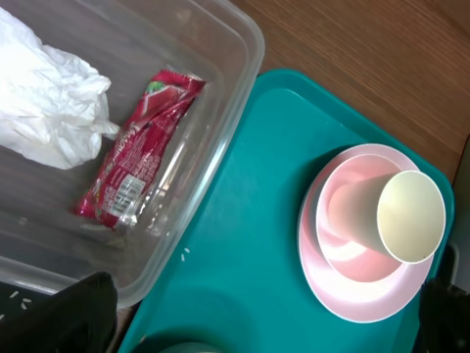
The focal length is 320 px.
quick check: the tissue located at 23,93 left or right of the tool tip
Left.
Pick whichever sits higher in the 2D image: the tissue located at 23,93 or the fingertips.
The tissue located at 23,93.
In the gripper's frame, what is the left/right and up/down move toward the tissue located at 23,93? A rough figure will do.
15 cm left and 3 cm up.
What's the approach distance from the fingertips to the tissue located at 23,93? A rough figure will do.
13 cm.
